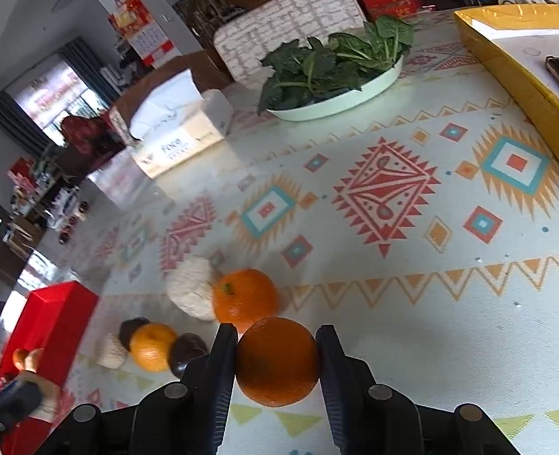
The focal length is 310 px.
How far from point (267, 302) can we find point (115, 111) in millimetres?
1112

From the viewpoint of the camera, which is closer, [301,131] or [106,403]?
[106,403]

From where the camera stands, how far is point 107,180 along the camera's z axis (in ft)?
2.237

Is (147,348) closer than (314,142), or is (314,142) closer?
(147,348)

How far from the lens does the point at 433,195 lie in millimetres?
170

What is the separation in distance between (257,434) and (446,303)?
0.363 ft

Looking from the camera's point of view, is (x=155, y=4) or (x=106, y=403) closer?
(x=106, y=403)

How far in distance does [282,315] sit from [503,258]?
124mm

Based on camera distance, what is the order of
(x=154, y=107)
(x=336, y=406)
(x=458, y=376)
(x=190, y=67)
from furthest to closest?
(x=190, y=67)
(x=154, y=107)
(x=458, y=376)
(x=336, y=406)

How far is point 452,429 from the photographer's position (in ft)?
0.195

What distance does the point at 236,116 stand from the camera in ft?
1.465

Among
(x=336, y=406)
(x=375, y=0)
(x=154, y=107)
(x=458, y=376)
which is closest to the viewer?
(x=336, y=406)

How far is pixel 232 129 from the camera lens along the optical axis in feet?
1.348

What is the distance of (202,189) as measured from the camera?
0.329 metres

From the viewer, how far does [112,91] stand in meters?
5.820

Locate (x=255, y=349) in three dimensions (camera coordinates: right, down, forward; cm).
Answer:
(-0.8, 4.4, 10.4)

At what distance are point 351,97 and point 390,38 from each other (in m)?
0.080

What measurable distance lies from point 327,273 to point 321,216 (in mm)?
47

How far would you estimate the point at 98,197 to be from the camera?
62.4 cm

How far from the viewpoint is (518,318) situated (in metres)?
0.100

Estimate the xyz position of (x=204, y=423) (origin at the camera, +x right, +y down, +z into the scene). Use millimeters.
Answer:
(-19, 50, 66)

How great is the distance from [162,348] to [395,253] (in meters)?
0.147

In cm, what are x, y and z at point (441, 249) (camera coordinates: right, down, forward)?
(8.4, 1.0, 14.5)
